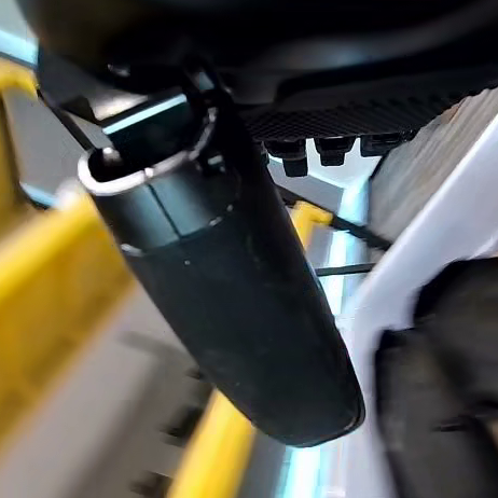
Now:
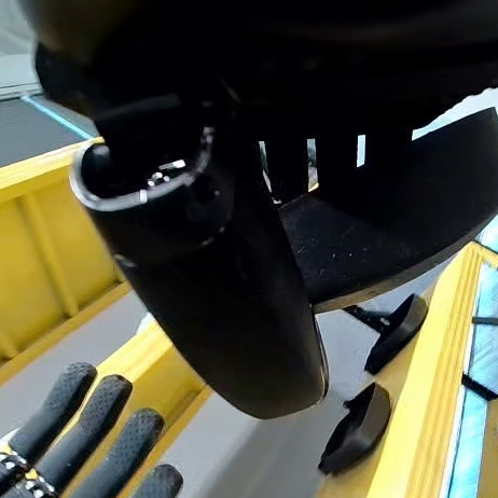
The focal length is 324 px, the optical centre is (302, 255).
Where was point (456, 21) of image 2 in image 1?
on the gripper
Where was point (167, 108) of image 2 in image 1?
on the gripper
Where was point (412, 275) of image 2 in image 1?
moved
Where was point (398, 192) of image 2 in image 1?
moved
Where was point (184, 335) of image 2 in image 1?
on the gripper
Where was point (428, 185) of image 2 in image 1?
moved
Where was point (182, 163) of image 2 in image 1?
moved
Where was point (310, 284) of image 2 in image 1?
moved
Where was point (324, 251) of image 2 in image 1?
moved
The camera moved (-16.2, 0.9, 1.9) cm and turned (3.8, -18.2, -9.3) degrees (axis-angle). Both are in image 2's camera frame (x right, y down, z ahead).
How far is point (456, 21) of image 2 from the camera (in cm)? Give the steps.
In image 1: it moves with the camera, so can't triangulate
Depth by eye ≈ 4.7 cm
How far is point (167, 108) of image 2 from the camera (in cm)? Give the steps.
In image 1: it moves with the camera, so can't triangulate
Depth by eye ≈ 5.0 cm
